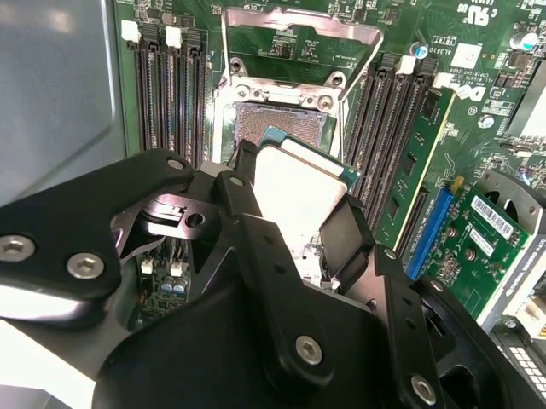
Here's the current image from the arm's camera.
Point (403, 136) sits deeper in the scene than point (96, 397), by 0.143 meters.
In camera coordinates, point (226, 104) has a depth of 0.190 meters.
In this image, the depth of point (215, 77) is roughly 0.183 meters.
The 3D distance between point (215, 77) and point (226, 104) comes to 0.015 meters.
Point (441, 151) is at a depth of 0.207 meters.
The camera's distance to point (184, 324) comes out to 0.067 meters.
Going straight from point (441, 151) to point (392, 143) covers 0.034 meters.
